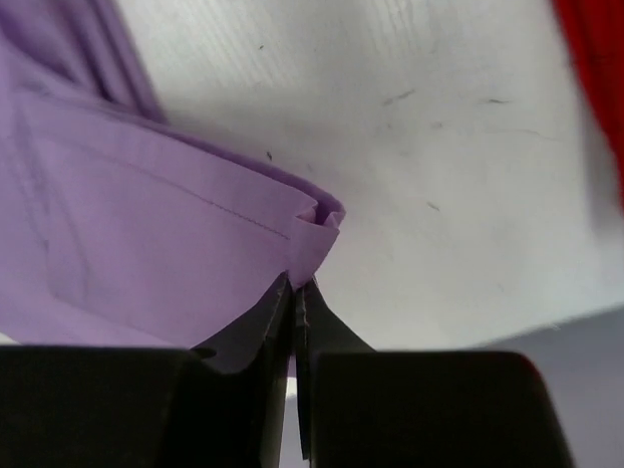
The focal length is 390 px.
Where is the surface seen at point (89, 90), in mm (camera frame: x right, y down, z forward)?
(-110, -71, 194)

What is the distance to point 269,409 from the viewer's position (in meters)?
0.06

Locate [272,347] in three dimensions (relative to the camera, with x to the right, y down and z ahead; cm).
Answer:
(-0.8, 2.4, 8.1)

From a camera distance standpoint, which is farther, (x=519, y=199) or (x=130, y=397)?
(x=519, y=199)

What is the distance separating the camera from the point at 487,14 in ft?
0.55

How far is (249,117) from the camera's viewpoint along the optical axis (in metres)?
0.20

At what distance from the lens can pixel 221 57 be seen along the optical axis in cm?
18.3

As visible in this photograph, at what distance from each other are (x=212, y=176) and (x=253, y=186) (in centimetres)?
2.2

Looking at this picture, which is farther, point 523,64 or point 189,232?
point 189,232

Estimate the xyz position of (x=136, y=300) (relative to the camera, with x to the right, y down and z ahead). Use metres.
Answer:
(-0.115, 0.044, 0.256)

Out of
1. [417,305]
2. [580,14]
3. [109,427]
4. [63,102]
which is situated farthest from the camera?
[417,305]

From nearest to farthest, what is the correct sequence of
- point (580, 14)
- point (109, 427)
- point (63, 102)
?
point (109, 427) < point (580, 14) < point (63, 102)

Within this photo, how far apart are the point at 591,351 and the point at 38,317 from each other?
0.40m

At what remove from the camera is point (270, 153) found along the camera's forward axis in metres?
0.21

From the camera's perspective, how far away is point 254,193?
203 mm

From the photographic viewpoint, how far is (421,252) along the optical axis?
0.24 metres

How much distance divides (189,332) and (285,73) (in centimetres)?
17.2

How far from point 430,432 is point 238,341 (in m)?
0.06

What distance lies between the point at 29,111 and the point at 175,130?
74mm

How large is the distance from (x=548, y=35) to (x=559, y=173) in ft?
0.23

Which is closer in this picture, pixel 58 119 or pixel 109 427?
pixel 109 427

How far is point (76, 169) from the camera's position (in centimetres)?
21.4

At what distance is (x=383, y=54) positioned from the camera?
0.18 meters
